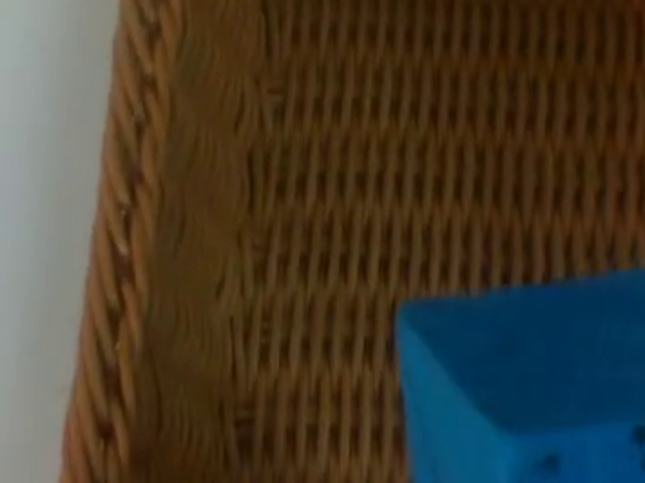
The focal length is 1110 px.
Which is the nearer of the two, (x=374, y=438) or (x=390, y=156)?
(x=374, y=438)

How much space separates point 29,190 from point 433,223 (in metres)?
0.112

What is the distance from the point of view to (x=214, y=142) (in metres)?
0.279

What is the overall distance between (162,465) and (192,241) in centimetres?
5.5

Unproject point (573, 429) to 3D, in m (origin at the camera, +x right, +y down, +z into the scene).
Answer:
(0.018, 0.014, 0.081)

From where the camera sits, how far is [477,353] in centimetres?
9.8

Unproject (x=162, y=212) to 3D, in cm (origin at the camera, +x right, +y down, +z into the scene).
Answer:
(-3.6, -0.6, 24.6)

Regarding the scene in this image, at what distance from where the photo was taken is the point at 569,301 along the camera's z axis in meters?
0.109

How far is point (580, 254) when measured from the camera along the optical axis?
0.298 m

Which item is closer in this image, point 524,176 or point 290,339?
point 290,339

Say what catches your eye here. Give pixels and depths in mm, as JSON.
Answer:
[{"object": "basket", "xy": [167, 319], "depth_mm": 243}, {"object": "blue cube", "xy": [636, 482], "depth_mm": 82}]

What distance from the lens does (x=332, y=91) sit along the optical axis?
12.38 inches

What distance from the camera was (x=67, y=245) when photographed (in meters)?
0.302

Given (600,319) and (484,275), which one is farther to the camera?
(484,275)

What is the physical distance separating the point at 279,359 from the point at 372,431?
3.0 cm

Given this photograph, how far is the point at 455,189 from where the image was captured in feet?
1.006

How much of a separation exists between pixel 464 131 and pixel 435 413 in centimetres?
21.9

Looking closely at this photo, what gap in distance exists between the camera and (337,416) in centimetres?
27.7
